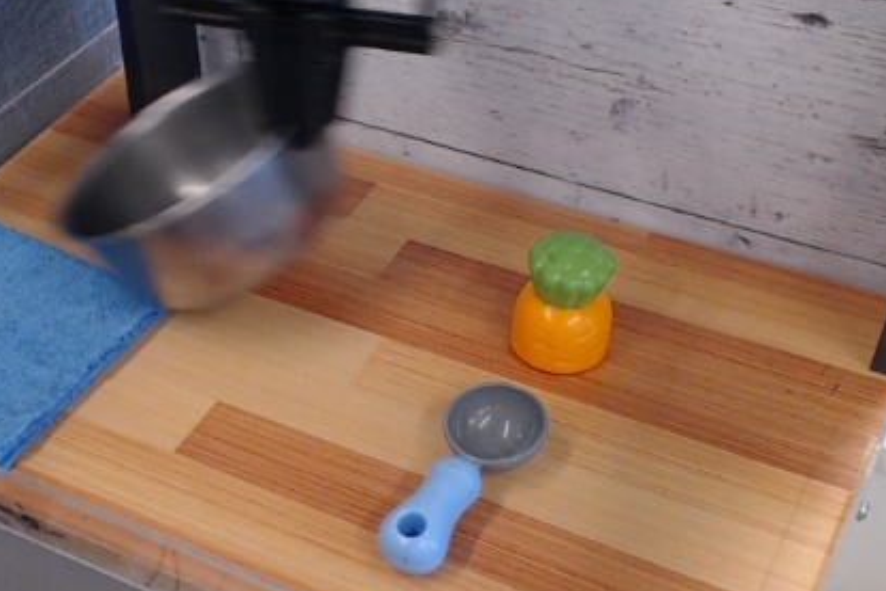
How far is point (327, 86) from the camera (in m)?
0.461
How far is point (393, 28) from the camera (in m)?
0.451
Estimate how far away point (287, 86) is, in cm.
48.2
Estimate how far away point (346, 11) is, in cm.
45.3
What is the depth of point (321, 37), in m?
0.452
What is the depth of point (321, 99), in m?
0.465
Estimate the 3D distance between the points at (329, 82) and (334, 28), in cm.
1.9
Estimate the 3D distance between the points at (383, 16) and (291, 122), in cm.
5.9
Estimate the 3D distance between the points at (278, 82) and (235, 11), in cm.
2.9
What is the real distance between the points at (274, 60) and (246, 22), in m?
0.016
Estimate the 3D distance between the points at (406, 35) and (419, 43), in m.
0.005
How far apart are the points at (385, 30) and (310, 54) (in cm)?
2.7
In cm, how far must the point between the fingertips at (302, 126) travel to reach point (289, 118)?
0.6
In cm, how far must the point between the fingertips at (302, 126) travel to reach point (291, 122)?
0.6
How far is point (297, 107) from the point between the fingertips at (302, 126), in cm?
1.1
